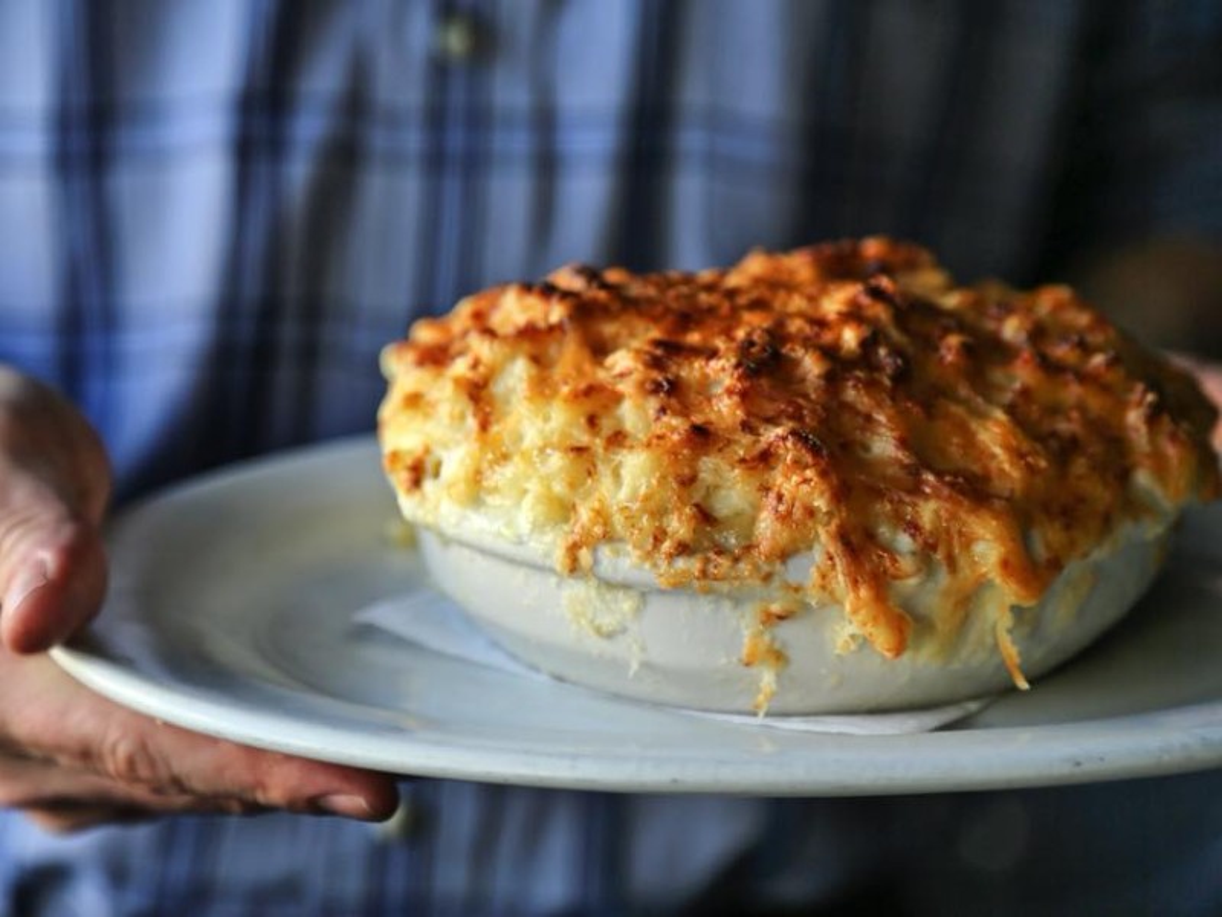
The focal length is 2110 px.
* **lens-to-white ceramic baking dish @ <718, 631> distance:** 42.8 centimeters.
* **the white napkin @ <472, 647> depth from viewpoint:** 47.8 centimeters.
